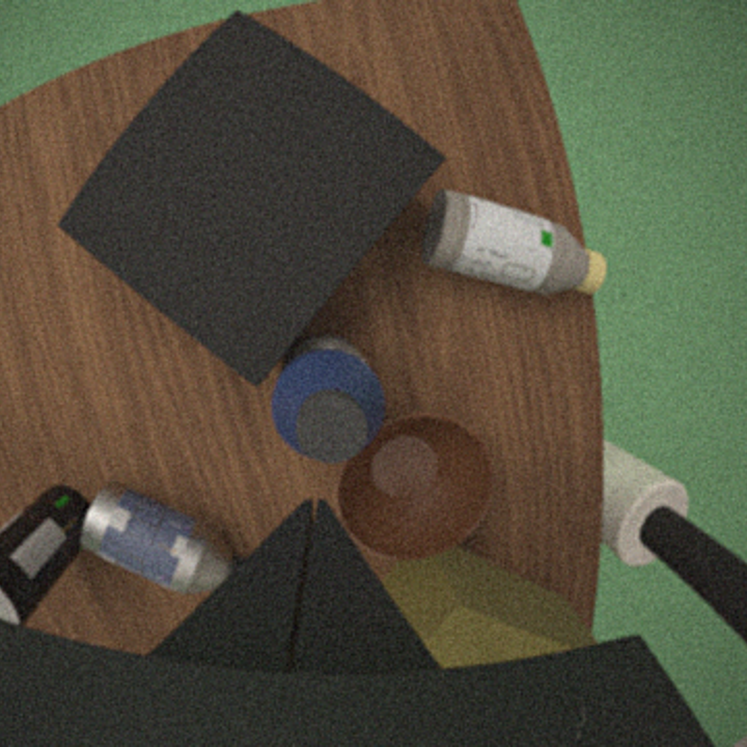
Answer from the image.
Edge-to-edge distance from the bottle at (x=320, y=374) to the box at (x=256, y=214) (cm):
0.5 cm
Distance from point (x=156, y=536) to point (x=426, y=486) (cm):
19.2 cm
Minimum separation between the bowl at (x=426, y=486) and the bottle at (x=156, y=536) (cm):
7.7 cm
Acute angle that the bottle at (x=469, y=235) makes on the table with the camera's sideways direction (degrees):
12 deg
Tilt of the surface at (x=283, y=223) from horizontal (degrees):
0 deg
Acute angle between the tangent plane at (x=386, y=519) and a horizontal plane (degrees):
51 deg
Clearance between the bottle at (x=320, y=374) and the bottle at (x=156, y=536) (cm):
10.2 cm
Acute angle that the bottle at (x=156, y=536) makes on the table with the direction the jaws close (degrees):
26 deg
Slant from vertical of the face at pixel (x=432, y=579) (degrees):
0 deg
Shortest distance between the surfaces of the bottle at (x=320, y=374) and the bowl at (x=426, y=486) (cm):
0.7 cm
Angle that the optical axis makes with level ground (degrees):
77 deg
